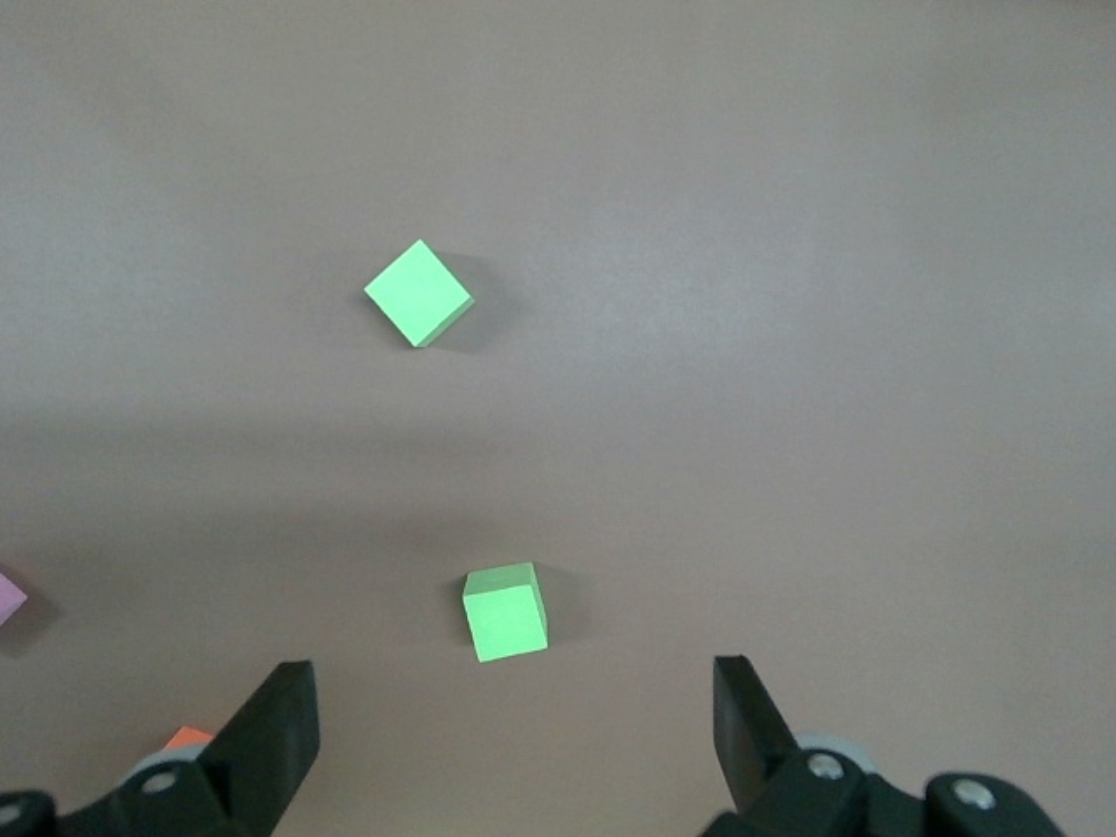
<question>Let's figure out how wide the green block at (415, 292) is. (in metres)</question>
<answer>0.059</answer>
<question>Find the depth of the green block at (415, 292). (in metres)</question>
<answer>0.528</answer>
<question>Let me know the depth of the purple block at (13, 597). (in metres)</question>
<answer>0.607</answer>
